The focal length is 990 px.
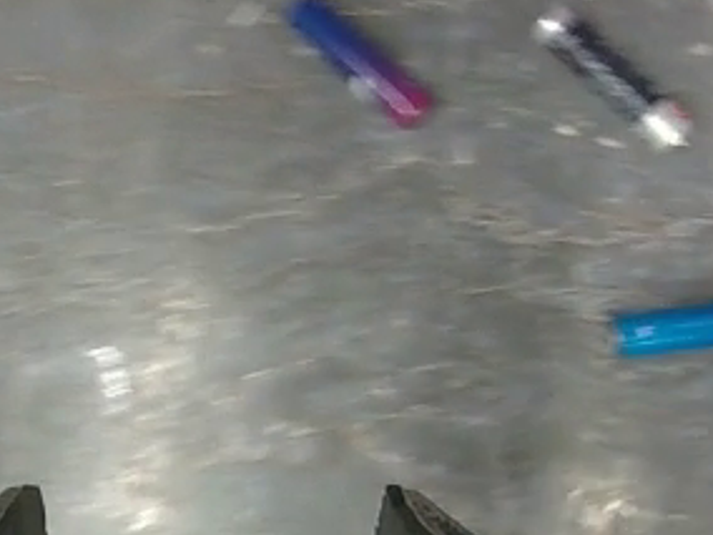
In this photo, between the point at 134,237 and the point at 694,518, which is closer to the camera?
the point at 694,518

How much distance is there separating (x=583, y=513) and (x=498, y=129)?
0.321 ft

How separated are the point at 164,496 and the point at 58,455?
3.3cm

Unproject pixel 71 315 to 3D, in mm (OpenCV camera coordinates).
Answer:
(-80, 13, 269)

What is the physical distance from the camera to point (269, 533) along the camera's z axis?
0.26 m

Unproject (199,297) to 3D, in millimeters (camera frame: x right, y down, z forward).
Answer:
(-43, 8, 265)

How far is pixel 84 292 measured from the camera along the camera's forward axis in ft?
0.88

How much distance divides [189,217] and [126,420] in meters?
0.06

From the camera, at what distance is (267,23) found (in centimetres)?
26.6

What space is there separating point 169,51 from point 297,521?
0.13 meters

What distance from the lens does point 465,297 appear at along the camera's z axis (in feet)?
0.84

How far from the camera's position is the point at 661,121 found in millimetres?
243

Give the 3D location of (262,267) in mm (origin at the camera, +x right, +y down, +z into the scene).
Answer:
(-25, 0, 263)

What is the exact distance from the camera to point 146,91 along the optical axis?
27.0cm

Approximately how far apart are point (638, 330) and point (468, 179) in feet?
0.18

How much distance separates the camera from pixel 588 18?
255mm

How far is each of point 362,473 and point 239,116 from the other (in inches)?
3.93

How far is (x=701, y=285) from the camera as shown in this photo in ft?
0.81

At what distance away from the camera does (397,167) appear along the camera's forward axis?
0.851 feet
